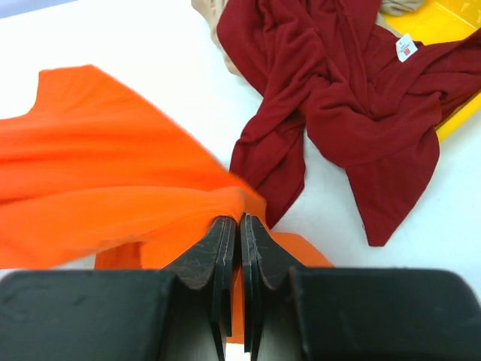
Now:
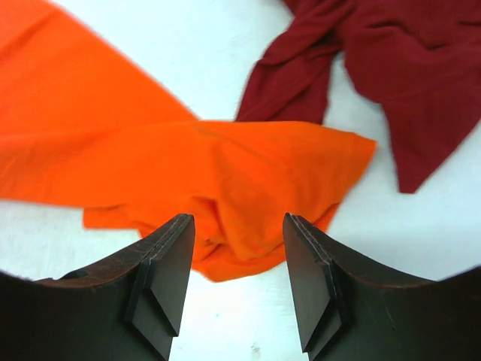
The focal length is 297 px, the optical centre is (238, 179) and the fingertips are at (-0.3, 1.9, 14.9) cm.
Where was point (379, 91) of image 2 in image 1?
[341, 158]
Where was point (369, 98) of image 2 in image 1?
[334, 163]
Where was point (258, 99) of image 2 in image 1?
[243, 172]
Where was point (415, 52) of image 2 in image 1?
[363, 128]
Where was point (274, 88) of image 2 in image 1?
[255, 161]
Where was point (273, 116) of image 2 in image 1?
[257, 184]
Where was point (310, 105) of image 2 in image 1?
[290, 171]
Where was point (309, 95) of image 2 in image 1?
[287, 163]
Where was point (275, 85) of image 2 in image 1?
[255, 158]
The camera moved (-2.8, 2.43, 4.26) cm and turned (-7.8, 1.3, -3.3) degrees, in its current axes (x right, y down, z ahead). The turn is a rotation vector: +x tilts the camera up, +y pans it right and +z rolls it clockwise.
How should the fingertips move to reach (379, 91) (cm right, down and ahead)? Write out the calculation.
In image 1: (341, 158)
Lens distortion: small
Without the rotation = (341, 158) rotated by (7.8, -1.3, 3.3) degrees = (337, 123)
Disparity in x = 337 - 379 = -42 px
Pixels from centre = 337 - 238 = 99 px
Depth = (focal length · move right - pixels from centre · move ahead) / disparity = (297 · (-2.8) - 99 · 4.26) / (-42) = (-831.6 - 421.74) / (-42) = -1253.34 / (-42) = 29.8 cm
Right of the camera ≈ 14.3 cm
Down from the camera ≈ -8.9 cm
Offset = (right, down, depth) - fingertips = (14.3, -8.9, 29.8) - (-0.3, 1.9, 14.9) = (14.6, -10.8, 14.9) cm
Between the fingers? no
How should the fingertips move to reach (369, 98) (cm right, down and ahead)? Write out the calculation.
In image 1: (334, 163)
Lens distortion: small
Without the rotation = (334, 163) rotated by (7.8, -1.3, 3.3) degrees = (330, 128)
Disparity in x = 330 - 369 = -39 px
Pixels from centre = 330 - 238 = 92 px
Depth = (focal length · move right - pixels from centre · move ahead) / disparity = (297 · (-2.8) - 92 · 4.26) / (-39) = (-831.6 - 391.92) / (-39) = -1223.52 / (-39) = 31.4 cm
Right of the camera = (x - centre x) · depth / focal length = (369 - 238) · 31.4 / 297 = 13.8 cm
Down from the camera = (y - centre y) · depth / focal length = (98 - 179) · 31.4 / 297 = -8.6 cm
Offset = (right, down, depth) - fingertips = (13.8, -8.6, 31.4) - (-0.3, 1.9, 14.9) = (14.1, -10.5, 16.5) cm
Between the fingers? no
